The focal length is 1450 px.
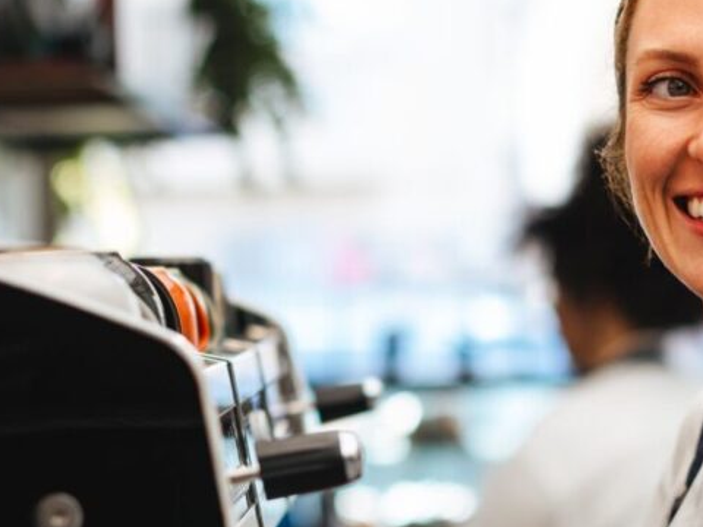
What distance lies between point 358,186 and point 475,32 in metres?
0.53

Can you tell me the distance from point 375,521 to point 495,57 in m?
1.31

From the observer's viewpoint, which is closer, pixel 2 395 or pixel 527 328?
pixel 2 395

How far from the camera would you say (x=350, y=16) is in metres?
4.00

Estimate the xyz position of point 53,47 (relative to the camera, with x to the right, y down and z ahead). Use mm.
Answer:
(-514, -375, 2646)

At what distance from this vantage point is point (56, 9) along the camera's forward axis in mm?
2691

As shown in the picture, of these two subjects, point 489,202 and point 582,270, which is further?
point 489,202

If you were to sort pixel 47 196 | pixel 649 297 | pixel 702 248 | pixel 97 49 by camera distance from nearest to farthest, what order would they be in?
pixel 702 248
pixel 649 297
pixel 97 49
pixel 47 196

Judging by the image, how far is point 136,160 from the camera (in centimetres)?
378

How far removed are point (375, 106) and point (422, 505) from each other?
1.11m

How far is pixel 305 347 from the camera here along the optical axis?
3890mm

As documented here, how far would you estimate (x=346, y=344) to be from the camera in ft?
12.6

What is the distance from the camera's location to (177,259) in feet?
3.84

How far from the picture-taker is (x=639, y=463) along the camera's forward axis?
6.51ft

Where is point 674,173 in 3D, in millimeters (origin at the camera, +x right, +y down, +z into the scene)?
(238, -67, 1062)

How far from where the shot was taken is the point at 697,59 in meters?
1.02

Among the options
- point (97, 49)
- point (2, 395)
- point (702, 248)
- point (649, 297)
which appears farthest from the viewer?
point (97, 49)

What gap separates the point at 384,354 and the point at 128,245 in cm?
71

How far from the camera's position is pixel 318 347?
3.86 meters

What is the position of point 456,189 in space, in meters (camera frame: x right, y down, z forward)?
(0.29, -0.20, 4.01)

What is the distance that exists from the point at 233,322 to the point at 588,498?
807mm

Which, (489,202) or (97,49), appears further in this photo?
(489,202)

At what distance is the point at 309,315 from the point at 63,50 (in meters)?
1.44
